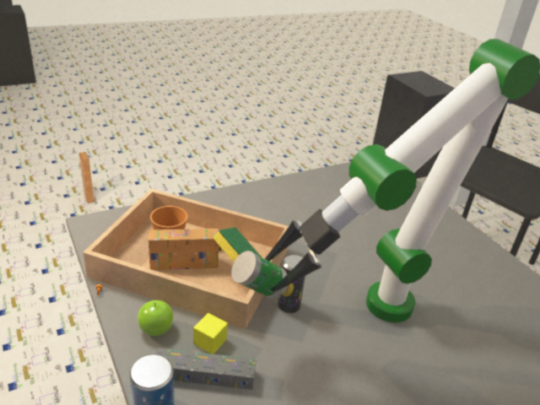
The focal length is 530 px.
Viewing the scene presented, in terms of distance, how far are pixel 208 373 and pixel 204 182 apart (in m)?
1.947

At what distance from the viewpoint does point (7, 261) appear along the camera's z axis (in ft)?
7.405

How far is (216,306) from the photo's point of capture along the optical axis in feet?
3.787

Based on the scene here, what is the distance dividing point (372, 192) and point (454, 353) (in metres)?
0.477

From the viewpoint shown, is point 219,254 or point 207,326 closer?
point 207,326

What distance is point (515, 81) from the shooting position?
941mm

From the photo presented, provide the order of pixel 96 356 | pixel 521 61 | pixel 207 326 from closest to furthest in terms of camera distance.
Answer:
pixel 521 61 < pixel 207 326 < pixel 96 356

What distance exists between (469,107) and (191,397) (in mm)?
735

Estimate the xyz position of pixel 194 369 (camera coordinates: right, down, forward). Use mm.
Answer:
(-143, 318, 1015)

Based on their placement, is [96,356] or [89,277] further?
[96,356]

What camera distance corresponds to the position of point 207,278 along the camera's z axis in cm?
127.7

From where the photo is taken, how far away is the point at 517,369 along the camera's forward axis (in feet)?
3.693

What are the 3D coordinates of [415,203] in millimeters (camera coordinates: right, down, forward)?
(303, 3, 1107)

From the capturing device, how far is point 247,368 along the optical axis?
102.8 centimetres

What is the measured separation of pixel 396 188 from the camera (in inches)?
35.79

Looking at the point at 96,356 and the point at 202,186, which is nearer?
the point at 96,356

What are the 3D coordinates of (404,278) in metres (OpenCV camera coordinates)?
(0.287, 0.161, 1.136)

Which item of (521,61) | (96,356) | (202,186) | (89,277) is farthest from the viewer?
(202,186)

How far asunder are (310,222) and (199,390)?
38.5 cm

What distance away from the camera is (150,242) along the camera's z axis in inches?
48.79

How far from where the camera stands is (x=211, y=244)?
126.7 cm

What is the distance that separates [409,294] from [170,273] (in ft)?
1.859

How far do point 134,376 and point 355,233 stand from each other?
77.4 centimetres
